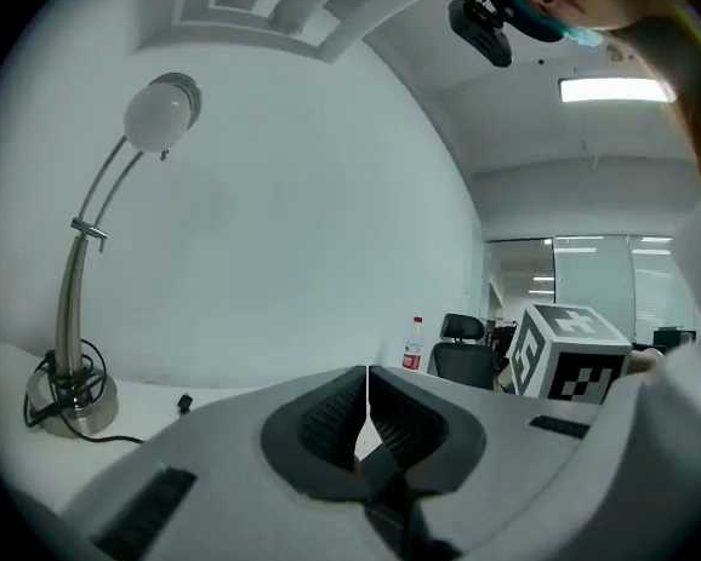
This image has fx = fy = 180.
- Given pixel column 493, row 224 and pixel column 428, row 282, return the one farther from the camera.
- That's pixel column 493, row 224.
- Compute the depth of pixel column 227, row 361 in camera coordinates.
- Looks like 13.7 inches.
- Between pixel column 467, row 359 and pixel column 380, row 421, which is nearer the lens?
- Pixel column 380, row 421, by the look of it.
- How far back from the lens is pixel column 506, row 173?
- The depth is 78.3 inches.
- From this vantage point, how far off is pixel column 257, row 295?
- The camera is 15.6 inches from pixel column 257, row 295.
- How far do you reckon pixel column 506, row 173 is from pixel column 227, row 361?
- About 141.4 inches apart.
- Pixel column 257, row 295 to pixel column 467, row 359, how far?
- Estimated: 50.1 inches.
